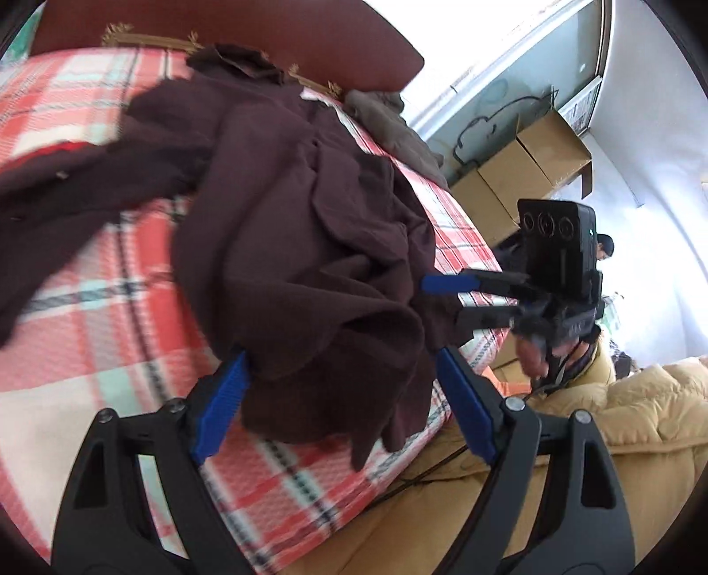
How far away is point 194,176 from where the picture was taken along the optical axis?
159mm

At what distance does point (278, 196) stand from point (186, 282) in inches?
3.58

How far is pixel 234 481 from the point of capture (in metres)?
0.095

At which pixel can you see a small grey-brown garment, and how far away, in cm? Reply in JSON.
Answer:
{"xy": [390, 119], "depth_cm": 46.0}

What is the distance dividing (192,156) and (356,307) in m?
0.156

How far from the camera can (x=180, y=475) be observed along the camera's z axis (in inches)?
1.65

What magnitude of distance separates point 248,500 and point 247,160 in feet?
0.725

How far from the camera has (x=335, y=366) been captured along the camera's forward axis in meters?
0.122

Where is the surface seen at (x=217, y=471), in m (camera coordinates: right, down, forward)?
(-0.058, 0.085, 0.093)

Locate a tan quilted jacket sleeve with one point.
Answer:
(641, 411)

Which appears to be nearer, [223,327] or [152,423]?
[152,423]

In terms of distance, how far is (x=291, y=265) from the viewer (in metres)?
0.168

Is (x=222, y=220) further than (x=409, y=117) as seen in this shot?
No

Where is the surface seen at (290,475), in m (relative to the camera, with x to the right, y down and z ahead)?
(-0.027, 0.098, 0.112)

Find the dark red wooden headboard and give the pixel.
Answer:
(248,35)

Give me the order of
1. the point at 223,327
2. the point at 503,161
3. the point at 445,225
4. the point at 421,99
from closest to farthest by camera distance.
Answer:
the point at 223,327
the point at 445,225
the point at 421,99
the point at 503,161

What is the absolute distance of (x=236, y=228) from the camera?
15.7 centimetres

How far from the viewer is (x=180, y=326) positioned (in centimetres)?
11.9

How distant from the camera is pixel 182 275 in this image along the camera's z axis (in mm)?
127

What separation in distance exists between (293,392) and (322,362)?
0.067 ft
